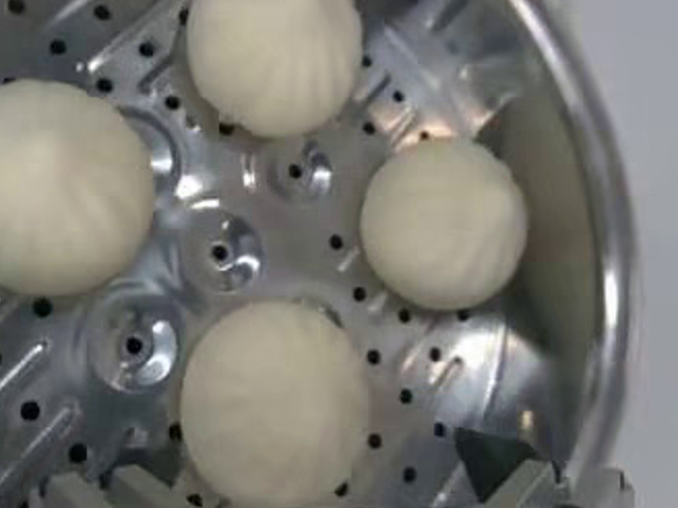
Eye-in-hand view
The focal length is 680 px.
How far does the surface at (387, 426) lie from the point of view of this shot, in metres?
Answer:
Maybe 0.290 metres.
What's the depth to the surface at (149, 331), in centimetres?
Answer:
The camera is 25.6 centimetres from the surface at (149, 331).
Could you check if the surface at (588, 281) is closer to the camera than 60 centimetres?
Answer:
Yep
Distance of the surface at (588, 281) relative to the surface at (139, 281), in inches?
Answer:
Estimated: 7.1 inches.
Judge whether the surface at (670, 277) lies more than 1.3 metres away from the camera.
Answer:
Nope
